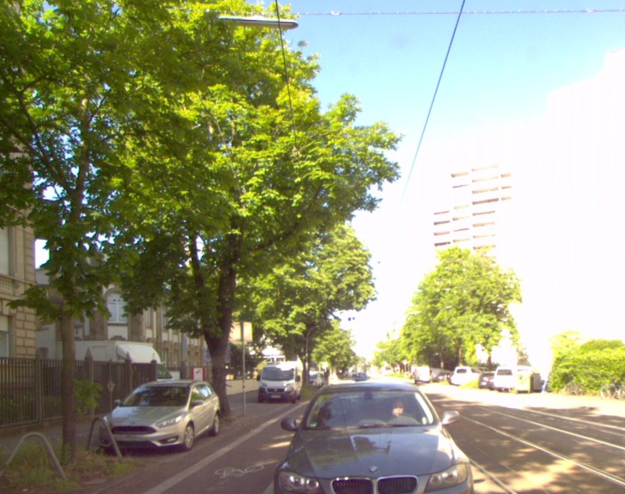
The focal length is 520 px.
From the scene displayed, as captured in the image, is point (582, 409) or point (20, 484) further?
point (582, 409)

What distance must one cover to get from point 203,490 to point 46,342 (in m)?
34.6

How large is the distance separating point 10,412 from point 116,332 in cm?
2272

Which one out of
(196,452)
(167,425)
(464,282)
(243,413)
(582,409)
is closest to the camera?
(167,425)

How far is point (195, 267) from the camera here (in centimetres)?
1799

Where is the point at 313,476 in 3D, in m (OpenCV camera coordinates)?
(0.01, 1.91, 4.13)

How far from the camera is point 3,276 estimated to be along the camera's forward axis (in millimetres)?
23081

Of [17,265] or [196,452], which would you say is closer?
[196,452]

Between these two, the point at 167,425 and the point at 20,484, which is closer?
the point at 20,484

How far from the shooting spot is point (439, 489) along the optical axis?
12.5 feet

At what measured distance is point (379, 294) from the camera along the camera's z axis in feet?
147

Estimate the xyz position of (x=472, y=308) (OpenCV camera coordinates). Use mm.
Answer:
(14129, 5276, 44298)

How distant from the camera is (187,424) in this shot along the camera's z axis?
35.5 feet

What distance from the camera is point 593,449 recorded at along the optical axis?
918 cm

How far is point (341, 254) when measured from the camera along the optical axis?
42.4m

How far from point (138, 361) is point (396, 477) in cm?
2256

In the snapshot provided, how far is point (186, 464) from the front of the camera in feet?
32.7

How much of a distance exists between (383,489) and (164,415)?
8.28 metres

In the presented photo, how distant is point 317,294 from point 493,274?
1666cm

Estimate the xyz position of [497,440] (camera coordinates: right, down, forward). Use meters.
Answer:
(4.17, 4.26, 10.71)

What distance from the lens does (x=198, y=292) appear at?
56.7 ft

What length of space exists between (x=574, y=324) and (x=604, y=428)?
1322 inches

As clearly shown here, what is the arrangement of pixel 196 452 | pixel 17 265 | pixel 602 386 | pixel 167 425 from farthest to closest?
1. pixel 17 265
2. pixel 602 386
3. pixel 196 452
4. pixel 167 425
